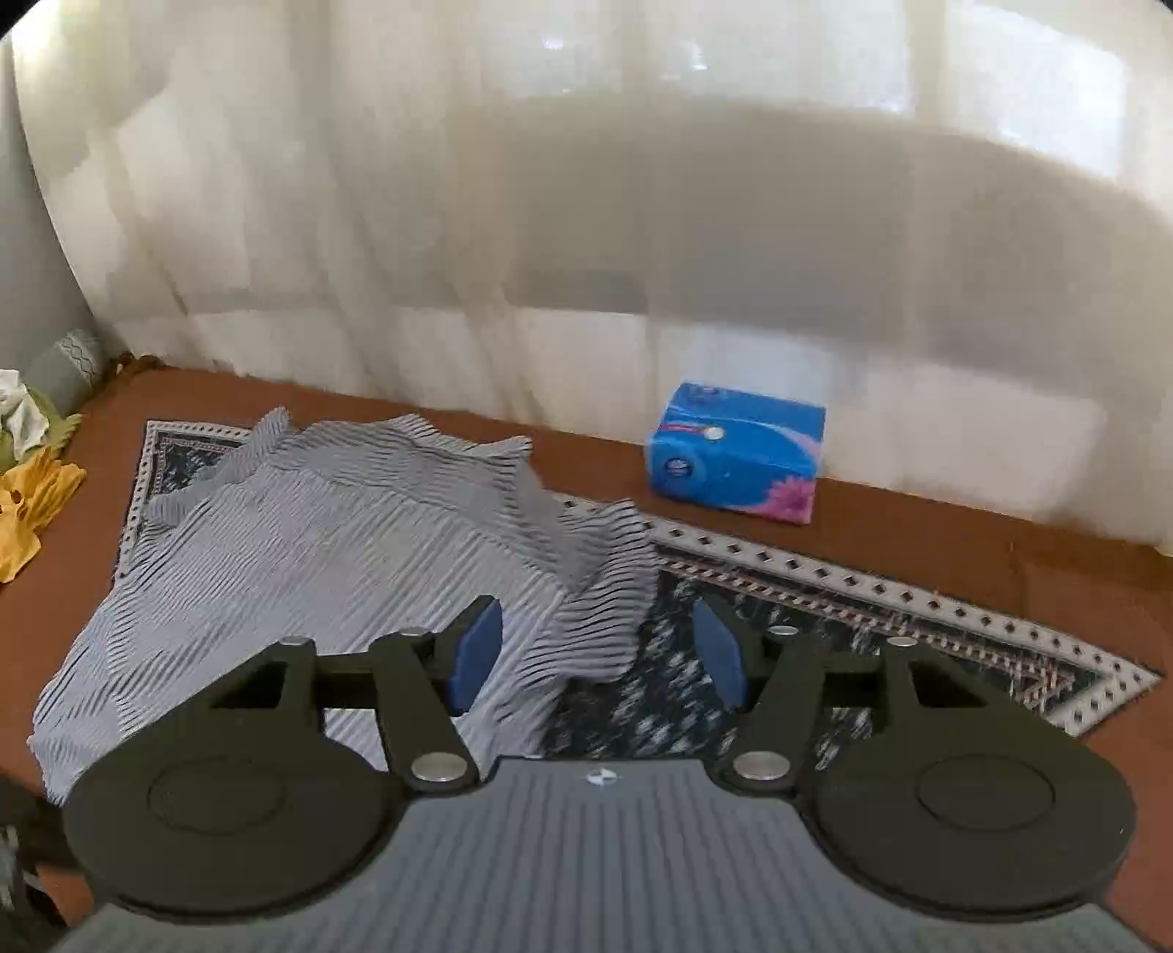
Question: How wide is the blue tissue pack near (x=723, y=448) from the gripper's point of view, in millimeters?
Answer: Approximately 125 mm

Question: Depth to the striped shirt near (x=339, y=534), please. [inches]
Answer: Approximately 16.8 in

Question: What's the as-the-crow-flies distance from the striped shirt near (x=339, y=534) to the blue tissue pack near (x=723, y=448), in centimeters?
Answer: Approximately 31.6 cm

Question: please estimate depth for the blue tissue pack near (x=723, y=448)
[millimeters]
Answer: Approximately 385 mm

